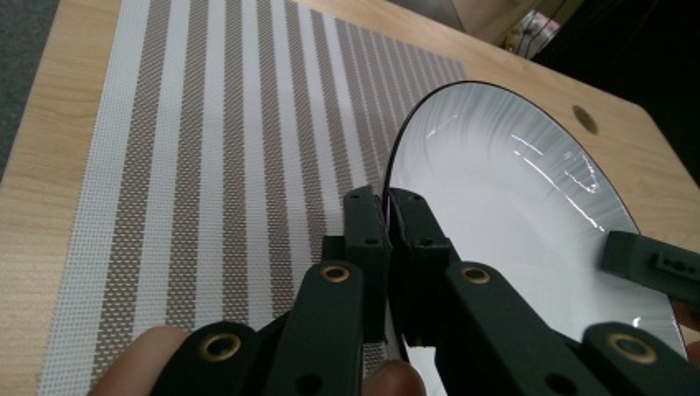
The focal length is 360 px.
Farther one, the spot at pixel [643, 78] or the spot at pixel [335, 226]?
The spot at pixel [643, 78].
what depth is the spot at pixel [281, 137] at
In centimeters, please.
21.8 cm.
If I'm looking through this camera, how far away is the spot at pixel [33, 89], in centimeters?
16.5 cm.
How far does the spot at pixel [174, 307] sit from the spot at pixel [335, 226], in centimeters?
9.2 cm.
